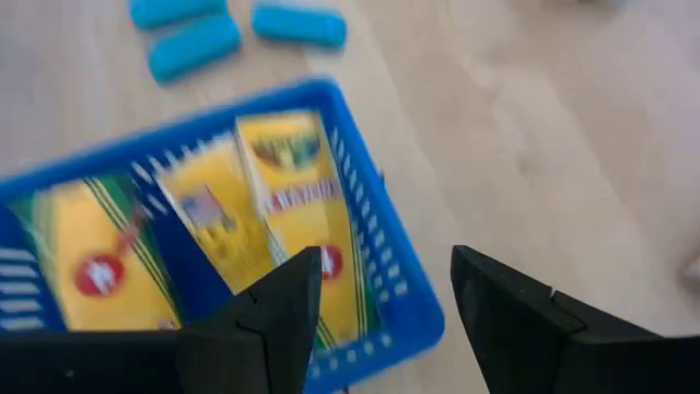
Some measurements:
| the glossy yellow crayon box seen at <290, 165> lateral side vs the fingertips | Left. |
| the glossy yellow crayon box seen at <290, 165> ahead of fingertips along the approach axis | 1.9in. |
| Up or down in image to aim the gripper at the glossy yellow crayon box seen at <290, 165> | Up. |
